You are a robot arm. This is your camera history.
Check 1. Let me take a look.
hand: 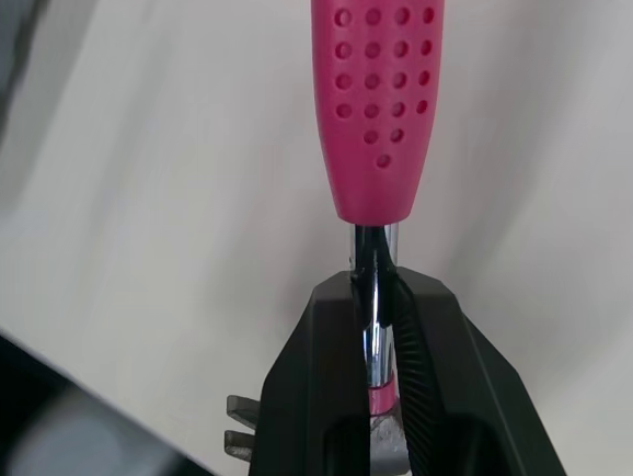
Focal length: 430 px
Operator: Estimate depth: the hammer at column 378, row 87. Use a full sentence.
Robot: The photo places the hammer at column 378, row 87 at a depth of 74 millimeters.
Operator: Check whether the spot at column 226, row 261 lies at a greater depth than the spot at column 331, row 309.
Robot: yes
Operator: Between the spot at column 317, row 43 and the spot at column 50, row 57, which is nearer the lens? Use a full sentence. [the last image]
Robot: Weighing the spot at column 50, row 57 against the spot at column 317, row 43 for camera distance, the nearer is the spot at column 317, row 43.
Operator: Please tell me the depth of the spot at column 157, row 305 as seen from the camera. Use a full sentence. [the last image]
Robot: From where the picture was taken, the spot at column 157, row 305 is about 161 millimeters away.
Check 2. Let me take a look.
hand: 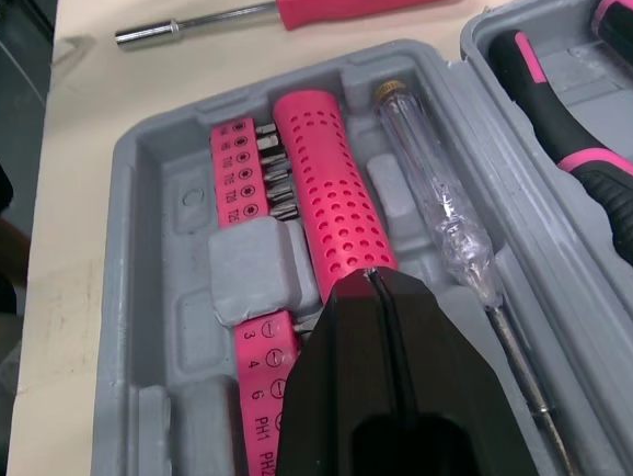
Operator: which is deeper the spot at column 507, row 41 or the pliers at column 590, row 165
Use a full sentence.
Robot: For the spot at column 507, row 41 versus the pliers at column 590, row 165, the deeper object is the spot at column 507, row 41.
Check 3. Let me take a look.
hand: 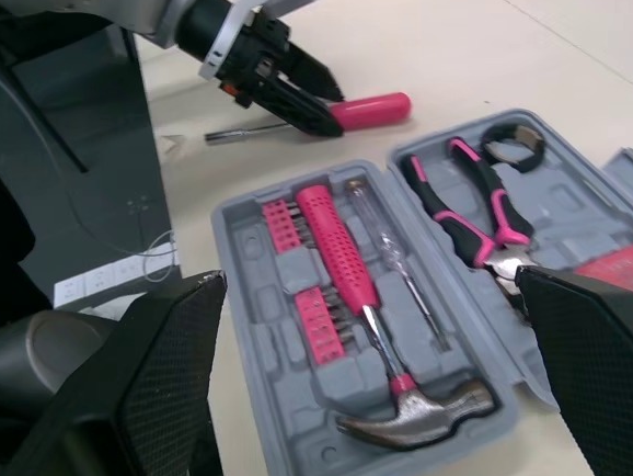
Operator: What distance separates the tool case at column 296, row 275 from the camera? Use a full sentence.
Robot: In this image, the depth of the tool case at column 296, row 275 is roughly 260 millimeters.
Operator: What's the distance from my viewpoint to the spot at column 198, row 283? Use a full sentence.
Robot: The camera depth at the spot at column 198, row 283 is 88 millimeters.
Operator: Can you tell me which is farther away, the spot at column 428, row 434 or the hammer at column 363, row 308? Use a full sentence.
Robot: Between the spot at column 428, row 434 and the hammer at column 363, row 308, the one lying at greater depth is the hammer at column 363, row 308.
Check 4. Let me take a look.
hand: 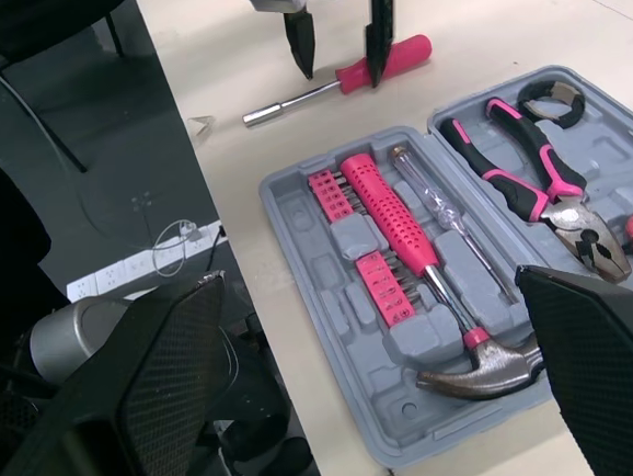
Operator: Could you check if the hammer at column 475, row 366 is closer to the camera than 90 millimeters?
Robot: no
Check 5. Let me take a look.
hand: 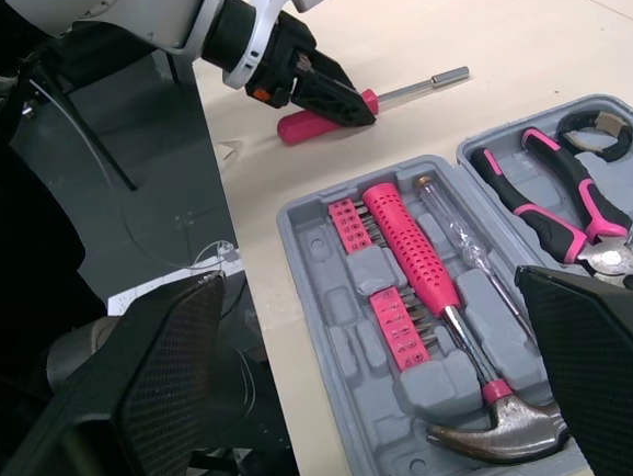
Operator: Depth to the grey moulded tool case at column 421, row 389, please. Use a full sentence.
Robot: Measured from the camera, the grey moulded tool case at column 421, row 389 is 198 millimeters away.
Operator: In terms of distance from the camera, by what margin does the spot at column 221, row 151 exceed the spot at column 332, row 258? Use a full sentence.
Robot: With the spot at column 332, row 258 set to zero depth, the spot at column 221, row 151 sits at 109 millimeters.
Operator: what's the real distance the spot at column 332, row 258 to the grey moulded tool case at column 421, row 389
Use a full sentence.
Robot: The estimated distance from the grey moulded tool case at column 421, row 389 to the spot at column 332, row 258 is 104 millimeters.
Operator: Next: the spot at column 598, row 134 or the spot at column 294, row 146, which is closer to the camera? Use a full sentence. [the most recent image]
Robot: The spot at column 598, row 134 and the spot at column 294, row 146 differ in depth, and the closer of them is the spot at column 598, row 134.
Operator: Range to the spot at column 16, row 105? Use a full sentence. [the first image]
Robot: The spot at column 16, row 105 has a depth from the camera of 156 millimeters.
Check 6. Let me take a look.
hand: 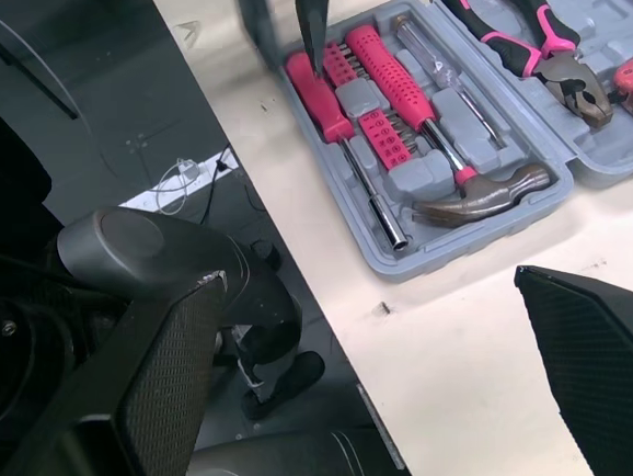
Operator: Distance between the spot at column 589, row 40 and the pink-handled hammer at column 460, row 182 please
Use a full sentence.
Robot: Taking depth into account, the spot at column 589, row 40 and the pink-handled hammer at column 460, row 182 are 136 millimeters apart.
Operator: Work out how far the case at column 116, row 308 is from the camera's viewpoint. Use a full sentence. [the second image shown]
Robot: The z-distance from the camera to the case at column 116, row 308 is 122 millimeters.
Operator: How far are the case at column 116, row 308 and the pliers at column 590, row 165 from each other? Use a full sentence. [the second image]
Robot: The Euclidean distance from the case at column 116, row 308 to the pliers at column 590, row 165 measures 137 millimeters.
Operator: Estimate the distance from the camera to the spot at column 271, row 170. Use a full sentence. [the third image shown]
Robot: The spot at column 271, row 170 appears at a camera distance of 348 millimeters.
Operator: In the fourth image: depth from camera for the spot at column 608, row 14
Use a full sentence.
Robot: The estimated depth of the spot at column 608, row 14 from the camera is 377 millimeters.
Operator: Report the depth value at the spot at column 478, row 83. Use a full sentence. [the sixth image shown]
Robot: From the lens, the spot at column 478, row 83 is about 271 millimeters away.
